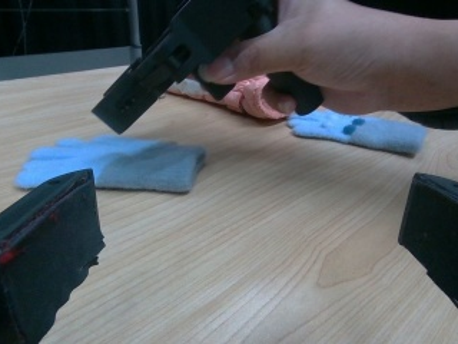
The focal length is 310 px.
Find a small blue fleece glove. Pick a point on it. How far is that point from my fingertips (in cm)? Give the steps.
Where the fingertips would meet: pixel (248, 190), depth ≈ 11.2 cm
Small blue fleece glove: pixel (135, 164), depth ≈ 23.0 cm
Ahead = object depth - fingertip depth = 23.0 - 11.2 = 11.8 cm
Right of the fingertips ≈ -7.3 cm
Down from the fingertips ≈ -1.2 cm
Total distance = √(ahead² + right² + down²) = √(11.8² + (-7.3)² + (-1.2)²) = 13.9 cm
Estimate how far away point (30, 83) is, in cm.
41.5
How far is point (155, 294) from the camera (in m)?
0.15
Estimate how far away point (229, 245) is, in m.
0.18
